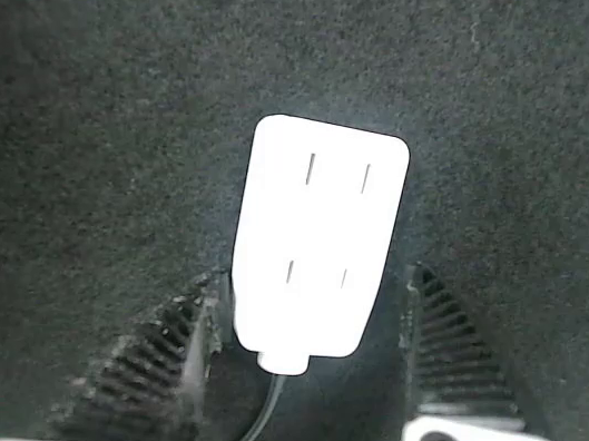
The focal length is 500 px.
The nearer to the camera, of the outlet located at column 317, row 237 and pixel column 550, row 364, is the outlet located at column 317, row 237.
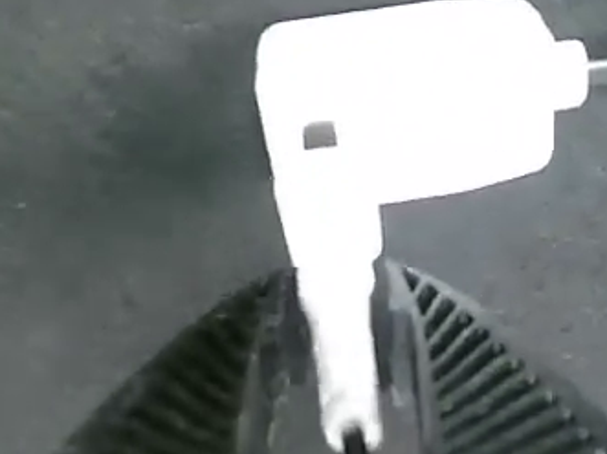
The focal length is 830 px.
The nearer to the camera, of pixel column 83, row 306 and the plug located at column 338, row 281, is the plug located at column 338, row 281.
